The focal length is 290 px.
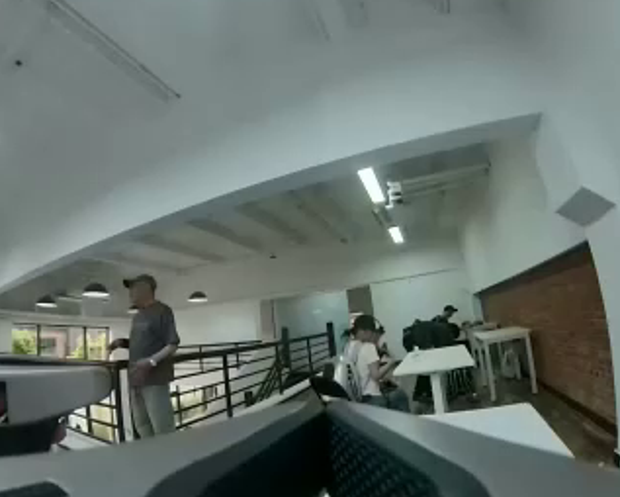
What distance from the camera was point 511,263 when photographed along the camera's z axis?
2671 mm

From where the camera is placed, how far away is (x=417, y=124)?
56.90 inches

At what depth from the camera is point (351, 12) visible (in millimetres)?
1643

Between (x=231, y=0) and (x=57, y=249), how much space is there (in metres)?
2.921

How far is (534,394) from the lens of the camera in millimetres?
2219

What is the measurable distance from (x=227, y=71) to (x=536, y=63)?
2.121 meters

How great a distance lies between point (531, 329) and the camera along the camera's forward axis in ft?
8.461

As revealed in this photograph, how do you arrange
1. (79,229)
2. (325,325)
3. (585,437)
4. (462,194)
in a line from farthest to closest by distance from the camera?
(325,325) → (462,194) → (79,229) → (585,437)

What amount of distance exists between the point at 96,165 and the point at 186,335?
12.552ft

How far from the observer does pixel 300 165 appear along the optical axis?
1669mm

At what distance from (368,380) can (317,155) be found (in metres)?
1.644

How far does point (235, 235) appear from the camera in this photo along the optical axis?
497.8cm

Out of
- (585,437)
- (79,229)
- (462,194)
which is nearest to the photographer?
(585,437)

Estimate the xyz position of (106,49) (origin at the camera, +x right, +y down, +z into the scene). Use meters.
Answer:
(-1.405, -1.343, 1.596)

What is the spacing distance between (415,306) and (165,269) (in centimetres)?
521.0

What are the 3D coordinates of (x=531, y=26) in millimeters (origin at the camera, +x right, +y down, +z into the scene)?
(1223, -1273, 1176)

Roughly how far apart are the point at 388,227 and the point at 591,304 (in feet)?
10.531

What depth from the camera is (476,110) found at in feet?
4.379

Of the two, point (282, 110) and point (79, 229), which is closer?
point (282, 110)

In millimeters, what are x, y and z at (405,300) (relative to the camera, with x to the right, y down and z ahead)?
(1709, 933, 5064)

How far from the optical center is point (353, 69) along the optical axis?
166.3 centimetres

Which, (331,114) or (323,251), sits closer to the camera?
(331,114)

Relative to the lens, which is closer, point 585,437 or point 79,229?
point 585,437
